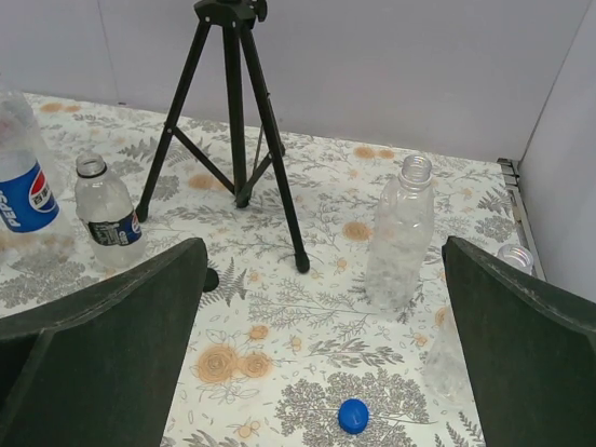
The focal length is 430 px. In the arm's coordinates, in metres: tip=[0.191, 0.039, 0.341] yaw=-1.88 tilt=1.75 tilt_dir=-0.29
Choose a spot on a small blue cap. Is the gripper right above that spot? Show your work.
Small blue cap: at (353, 414)
Spot straight below the gripper: below the picture
Gap right in the picture ≈ 0.044 m
Gap up in the picture ≈ 0.076 m
Picture right, in the arm's axes = (cos(yaw), sin(yaw)) = (cos(-1.88), sin(-1.88)) = (-0.304, -0.953)
Picture up, in the arm's axes = (-sin(yaw), cos(yaw)) = (0.953, -0.304)
Move = gap right × picture right + gap up × picture up = 0.044 × (-0.304, -0.953) + 0.076 × (0.953, -0.304) = (0.059, -0.065) m
Target = tip + move = (0.191, 0.039) + (0.059, -0.065) = (0.250, -0.026) m
Distance to move = √(0.059² + (-0.065)²) = 0.088 m
Lined up (within 0.02 m)? 0.088 ≥ 0.02, so no
